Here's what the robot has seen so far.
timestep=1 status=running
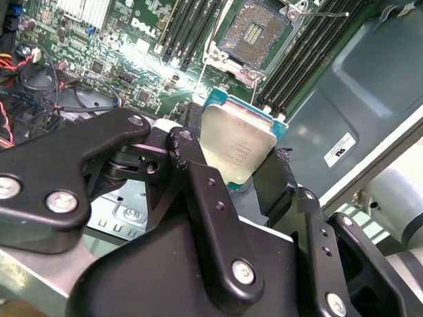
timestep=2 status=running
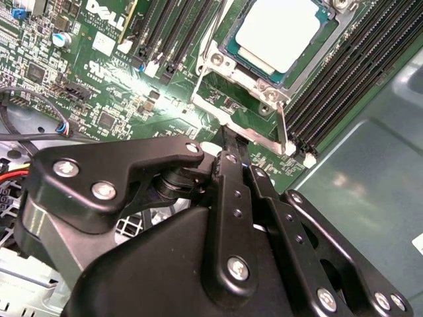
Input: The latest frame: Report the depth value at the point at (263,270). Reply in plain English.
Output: Depth: 0.075 metres.
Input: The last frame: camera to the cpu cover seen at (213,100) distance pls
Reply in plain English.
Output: It's about 0.197 metres away.
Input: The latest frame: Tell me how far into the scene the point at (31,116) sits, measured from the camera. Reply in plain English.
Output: Around 0.221 metres.
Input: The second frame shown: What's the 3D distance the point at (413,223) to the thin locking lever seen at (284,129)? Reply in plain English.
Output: About 0.094 metres, straight-line.
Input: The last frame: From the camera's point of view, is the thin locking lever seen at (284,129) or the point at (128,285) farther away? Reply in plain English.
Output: The thin locking lever seen at (284,129) is more distant.
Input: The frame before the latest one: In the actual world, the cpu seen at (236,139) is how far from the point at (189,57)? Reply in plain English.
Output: The distance is about 0.180 metres.
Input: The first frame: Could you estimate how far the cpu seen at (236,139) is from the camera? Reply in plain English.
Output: Somewhere near 0.144 metres.
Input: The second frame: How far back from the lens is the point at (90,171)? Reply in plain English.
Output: Close to 0.072 metres.
